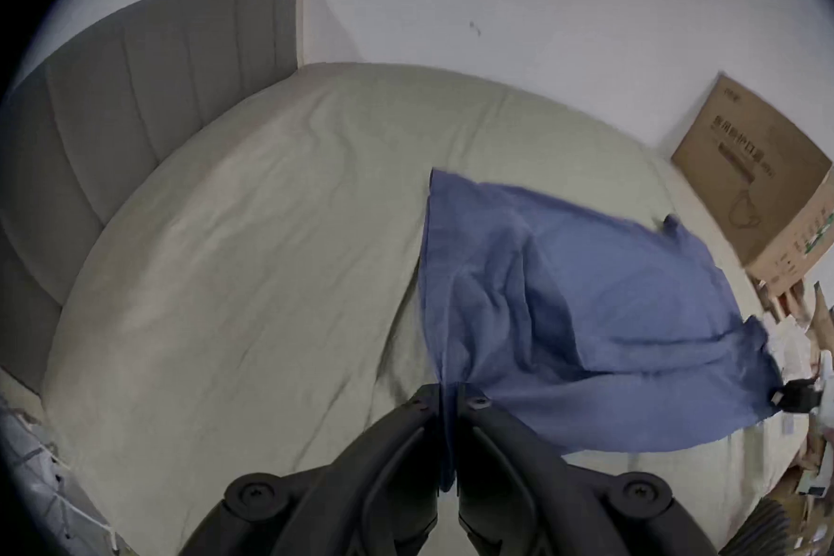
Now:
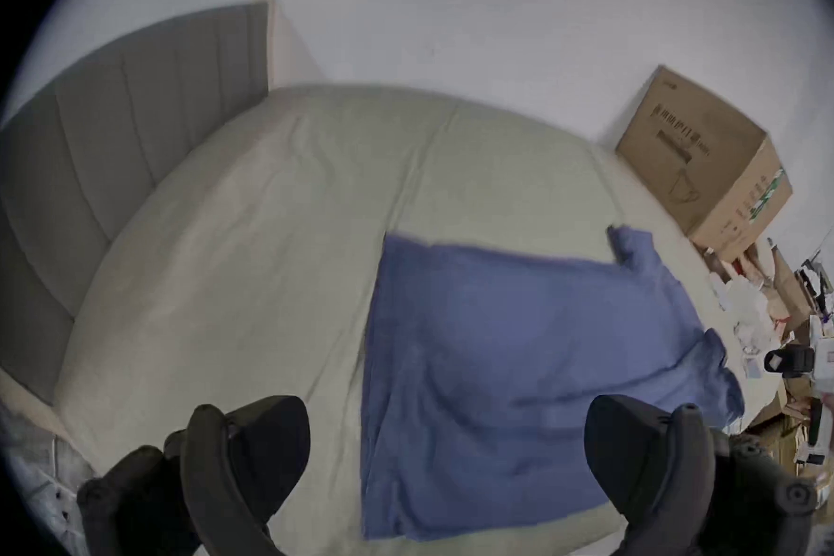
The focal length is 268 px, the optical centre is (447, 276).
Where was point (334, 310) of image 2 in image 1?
[329, 349]
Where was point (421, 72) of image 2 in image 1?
[467, 55]
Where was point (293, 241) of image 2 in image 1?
[289, 242]
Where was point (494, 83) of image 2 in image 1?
[548, 73]
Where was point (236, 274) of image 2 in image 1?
[215, 281]
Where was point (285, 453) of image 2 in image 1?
on the gripper
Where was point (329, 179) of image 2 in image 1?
[347, 163]
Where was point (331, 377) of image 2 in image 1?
[318, 445]
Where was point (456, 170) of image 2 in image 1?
[508, 163]
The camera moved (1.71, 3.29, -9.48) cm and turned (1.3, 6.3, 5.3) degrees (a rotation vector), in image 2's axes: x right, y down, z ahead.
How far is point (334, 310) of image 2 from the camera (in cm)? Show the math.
Match in image 1: (329, 349)
Lens distortion: too large to triangulate
Estimated depth ≈ 27.2 cm
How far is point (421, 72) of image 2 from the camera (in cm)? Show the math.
Match in image 1: (467, 55)
Lens distortion: too large to triangulate
Estimated depth ≈ 78.1 cm
